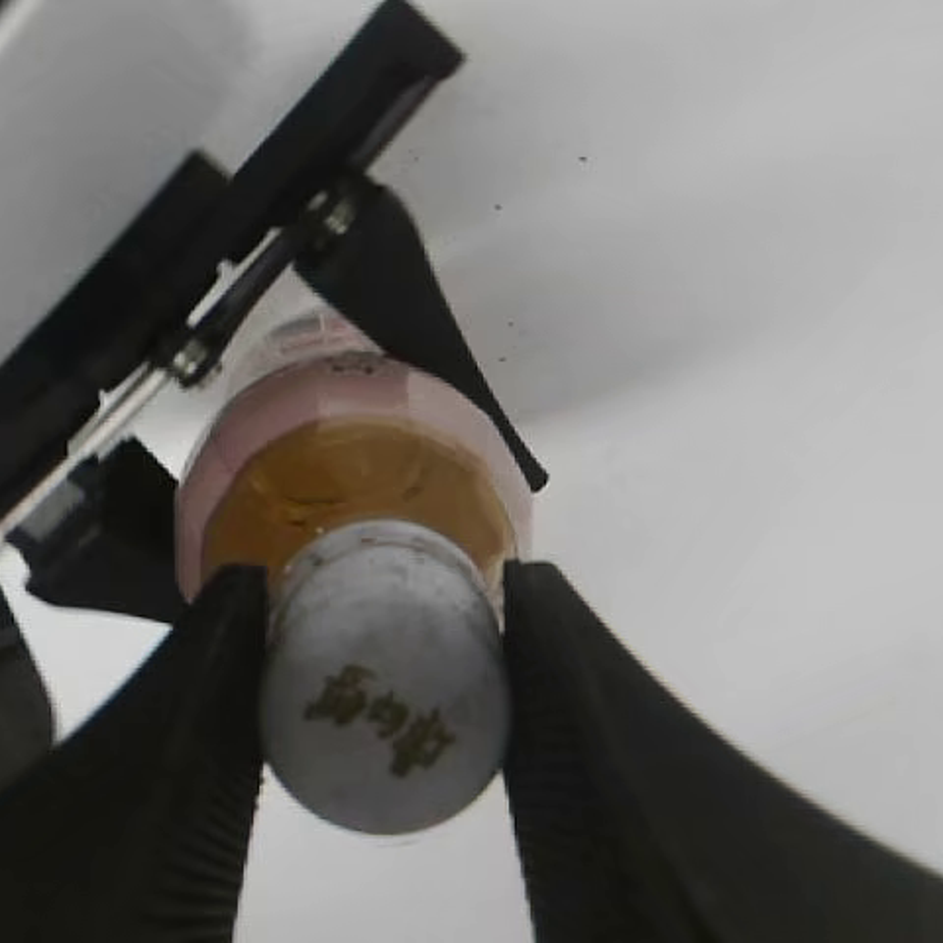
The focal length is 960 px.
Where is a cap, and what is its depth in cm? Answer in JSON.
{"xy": [386, 698], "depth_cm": 10.3}
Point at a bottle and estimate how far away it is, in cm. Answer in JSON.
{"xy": [350, 476], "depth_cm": 14.8}
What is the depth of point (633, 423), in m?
0.328
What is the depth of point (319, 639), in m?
0.102
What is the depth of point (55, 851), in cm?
6.5
